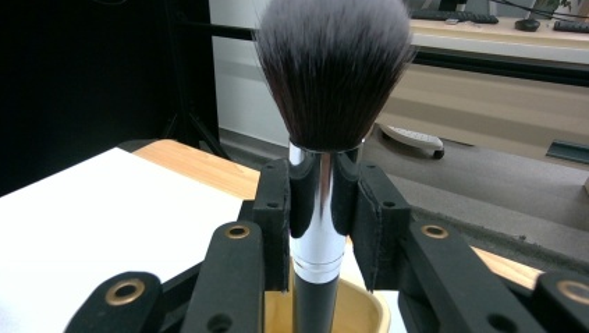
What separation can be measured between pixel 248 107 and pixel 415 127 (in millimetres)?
878

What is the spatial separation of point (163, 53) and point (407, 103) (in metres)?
1.125

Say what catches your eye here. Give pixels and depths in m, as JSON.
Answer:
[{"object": "brush", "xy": [326, 180], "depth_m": 0.087}, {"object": "cream cup", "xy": [359, 312], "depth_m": 0.185}]

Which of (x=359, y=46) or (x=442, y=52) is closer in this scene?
(x=359, y=46)

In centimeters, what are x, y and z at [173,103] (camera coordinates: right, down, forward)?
(-61.1, -31.6, 152.0)

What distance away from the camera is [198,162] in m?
0.533

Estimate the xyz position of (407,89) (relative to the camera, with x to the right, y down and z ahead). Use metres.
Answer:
(0.468, -0.318, 1.253)

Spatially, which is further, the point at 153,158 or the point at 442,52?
the point at 442,52

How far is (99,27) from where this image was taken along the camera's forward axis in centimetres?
118.2

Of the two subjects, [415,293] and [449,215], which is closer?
[415,293]

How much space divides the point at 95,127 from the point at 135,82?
26.2cm

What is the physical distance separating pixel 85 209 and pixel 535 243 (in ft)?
4.960

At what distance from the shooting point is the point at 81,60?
1.163 meters

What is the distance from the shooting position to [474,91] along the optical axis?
3.710 feet

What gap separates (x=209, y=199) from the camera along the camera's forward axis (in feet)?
1.365

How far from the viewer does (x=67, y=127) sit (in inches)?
46.98

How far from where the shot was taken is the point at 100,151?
1341mm

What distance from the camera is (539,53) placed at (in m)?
0.946
